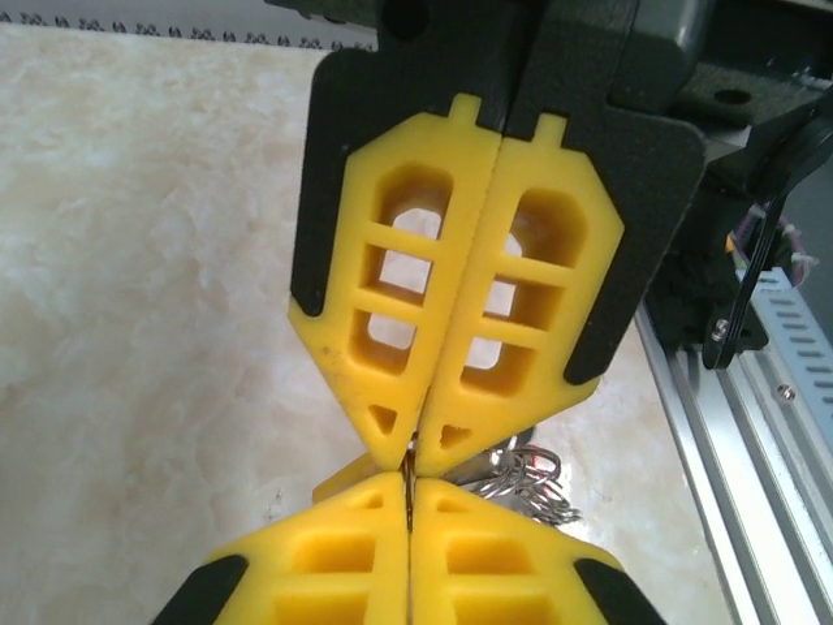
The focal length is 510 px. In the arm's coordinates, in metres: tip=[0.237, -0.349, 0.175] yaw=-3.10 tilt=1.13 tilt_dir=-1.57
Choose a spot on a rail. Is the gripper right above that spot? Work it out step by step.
Rail: at (762, 417)
Where the gripper would land: below the picture
Gap right in the picture ≈ 0.223 m
Gap up in the picture ≈ 0.111 m
Picture right, in the arm's axes = (cos(yaw), sin(yaw)) = (cos(-3.10), sin(-3.10)) = (-0.999, -0.042)
Picture up, in the arm's axes = (-sin(yaw), cos(yaw)) = (0.042, -0.999)
Move = gap right × picture right + gap up × picture up = 0.223 × (-0.999, -0.042) + 0.111 × (0.042, -0.999) = (-0.218, -0.120) m
Target = tip + move = (0.237, -0.349) + (-0.218, -0.120) = (0.019, -0.469) m
Length of the move = √((-0.218)² + (-0.120)²) = 0.249 m
Lined up (within 0.02 m)? 0.249 ≥ 0.02, so no
